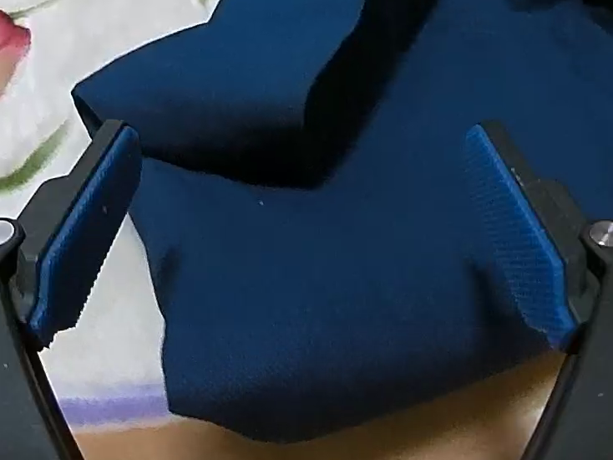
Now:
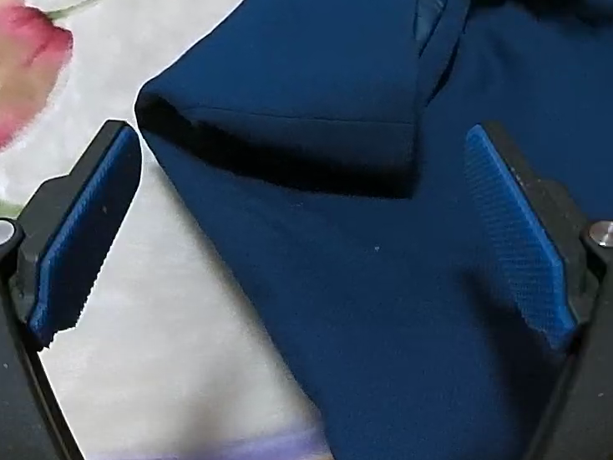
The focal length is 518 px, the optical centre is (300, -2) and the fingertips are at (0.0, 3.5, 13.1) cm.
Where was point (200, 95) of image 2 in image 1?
[151, 83]
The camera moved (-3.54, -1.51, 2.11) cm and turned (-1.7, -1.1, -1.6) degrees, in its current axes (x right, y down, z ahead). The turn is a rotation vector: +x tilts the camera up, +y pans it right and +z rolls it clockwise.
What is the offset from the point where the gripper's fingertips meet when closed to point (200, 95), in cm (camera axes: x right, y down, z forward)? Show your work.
Same point in image 1: (151, 83)
Lens distortion: too large to triangulate
Estimated depth ≈ 21.1 cm
Right of the camera ≈ -4.2 cm
Down from the camera ≈ 4.1 cm
Offset = (right, down, depth) - fingertips = (-4.2, 4.1, 21.1) - (0.0, 3.5, 13.1) = (-4.2, 0.6, 8.0) cm
Is that point where the fingertips would close? no
